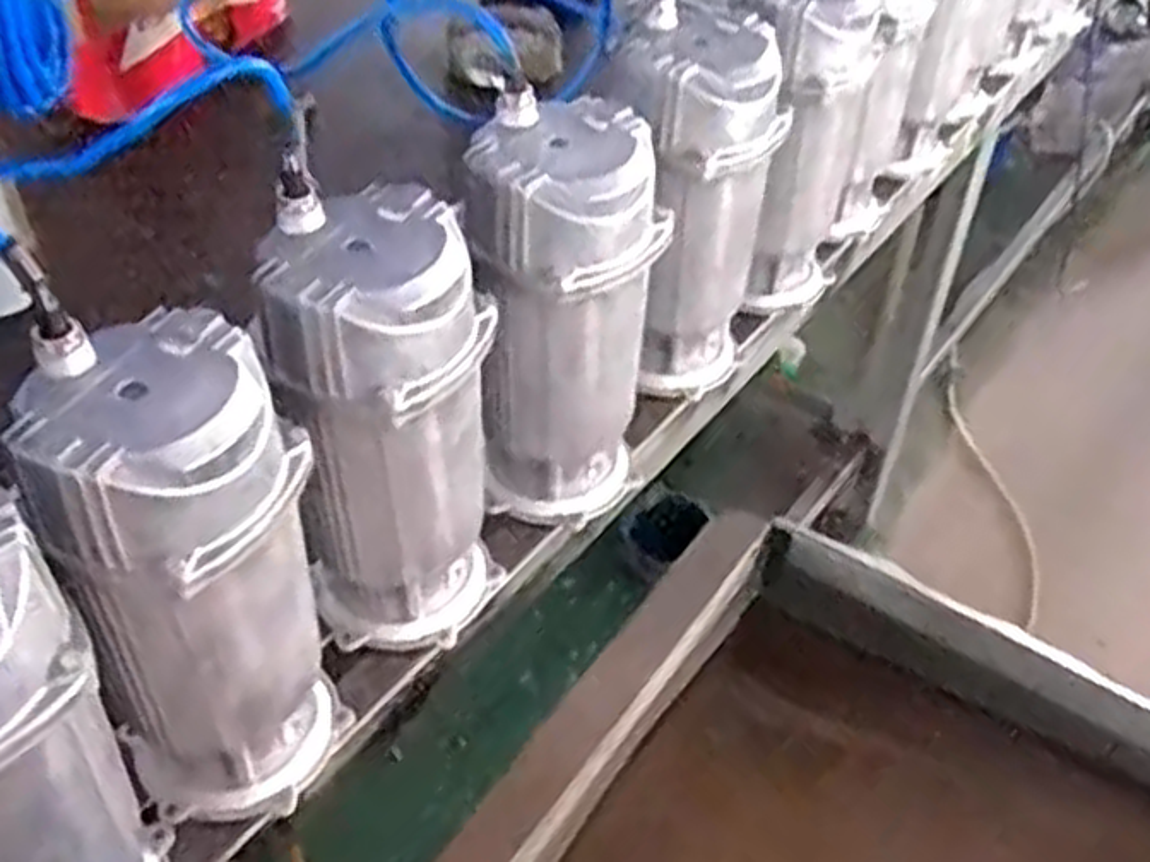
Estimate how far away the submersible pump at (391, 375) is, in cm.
74.4
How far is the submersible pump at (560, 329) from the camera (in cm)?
83.4
